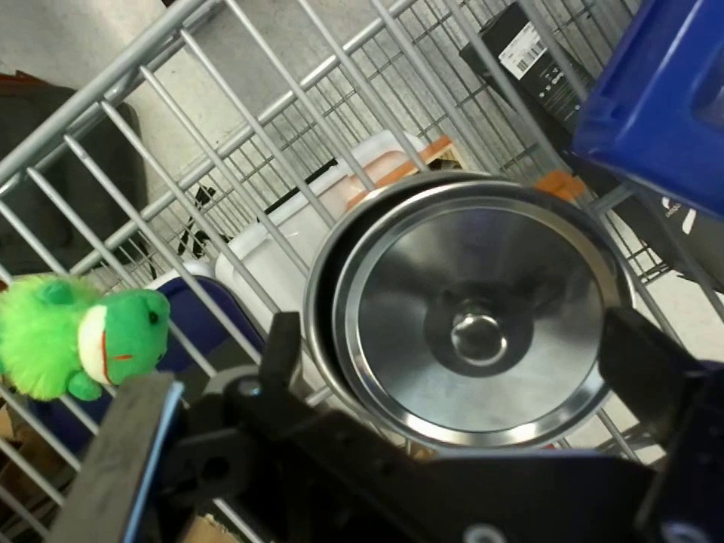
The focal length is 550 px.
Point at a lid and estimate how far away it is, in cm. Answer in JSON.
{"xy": [415, 280], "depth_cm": 19.2}
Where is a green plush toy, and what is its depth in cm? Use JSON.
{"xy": [53, 338], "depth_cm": 20.4}
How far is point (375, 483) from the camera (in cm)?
8.3
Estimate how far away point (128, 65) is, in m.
0.20
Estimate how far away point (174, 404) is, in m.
0.11
